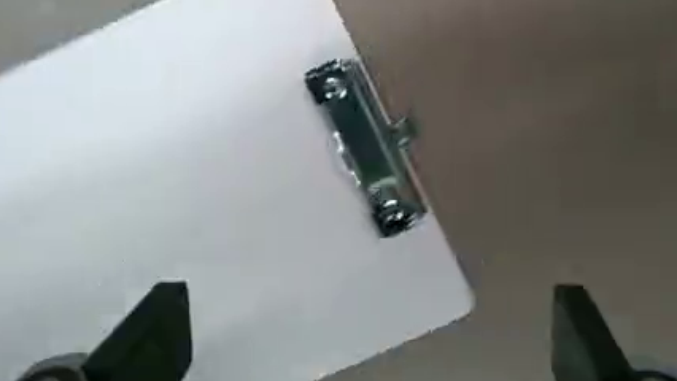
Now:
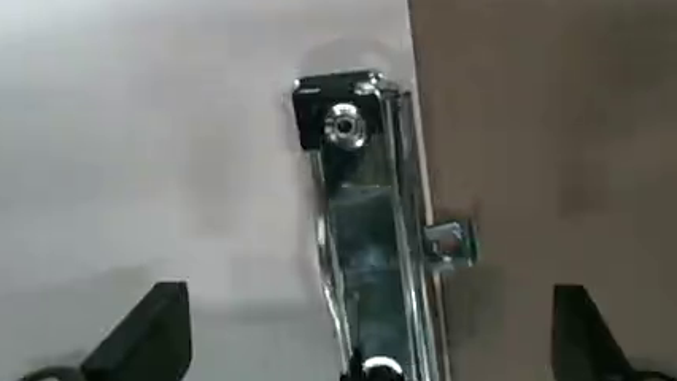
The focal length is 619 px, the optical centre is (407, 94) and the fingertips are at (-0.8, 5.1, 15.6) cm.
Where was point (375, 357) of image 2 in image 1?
[384, 198]
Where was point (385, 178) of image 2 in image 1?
[360, 108]
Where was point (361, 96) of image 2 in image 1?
[335, 71]
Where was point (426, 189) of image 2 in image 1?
[382, 108]
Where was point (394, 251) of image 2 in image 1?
[376, 142]
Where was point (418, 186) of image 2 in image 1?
[377, 108]
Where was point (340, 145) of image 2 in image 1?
[334, 98]
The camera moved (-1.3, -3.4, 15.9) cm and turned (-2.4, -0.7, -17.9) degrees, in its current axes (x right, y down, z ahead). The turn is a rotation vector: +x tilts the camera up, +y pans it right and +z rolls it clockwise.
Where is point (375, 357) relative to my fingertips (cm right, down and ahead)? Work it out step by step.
Same point in image 1: (384, 198)
Lens distortion: small
Corrected for the turn = (384, 198) rotated by (2.4, 0.7, 17.9) degrees = (365, 161)
Parallax in y = 161 − 357 = -196 px
Pixels from centre = 161 − 94 = 67 px
Depth = (focal length × move down − pixels from centre × move ahead) ÷ parallax = (619 × (-3.4) − 67 × 15.9) ÷ (-196) = (-2104.6 − 1065.3) ÷ (-196) = -3169.9 ÷ (-196) = 16.2 cm
Right of the camera = (x − centre x) × depth ÷ focal length = (375 − 407) × 16.2 ÷ 619 = -0.8 cm
Down from the camera = (y − centre y) × depth ÷ focal length = (357 − 94) × 16.2 ÷ 619 = 6.9 cm
Offset = (right, down, depth) − fingertips = (-0.8, 6.9, 16.2) − (-0.8, 5.1, 15.6) = (0.0, 1.8, 0.6) cm
Would the fingertips close on that exact spot? no
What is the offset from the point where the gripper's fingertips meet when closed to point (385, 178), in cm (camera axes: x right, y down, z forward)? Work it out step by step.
Same point in image 1: (360, 108)
Lens distortion: small
Corrected for the turn = (360, 108) rotated by (2.4, 0.7, 17.9) degrees = (369, 69)
Parallax in y = 69 − 178 = -109 px
Pixels from centre = 69 − 94 = -25 px
Depth = (focal length × move down − pixels from centre × move ahead) ÷ parallax = (619 × (-3.4) − (-25) × 15.9) ÷ (-109) = (-2104.6 − (-397.5)) ÷ (-109) = -1707.1 ÷ (-109) = 15.7 cm
Right of the camera = (x − centre x) × depth ÷ focal length = (385 − 407) × 15.7 ÷ 619 = -0.6 cm
Down from the camera = (y − centre y) × depth ÷ focal length = (178 − 94) × 15.7 ÷ 619 = 2.1 cm
Offset = (right, down, depth) − fingertips = (-0.6, 2.1, 15.7) − (-0.8, 5.1, 15.6) = (0.2, -3.0, 0.1) cm
Would the fingertips close on that exact spot? no
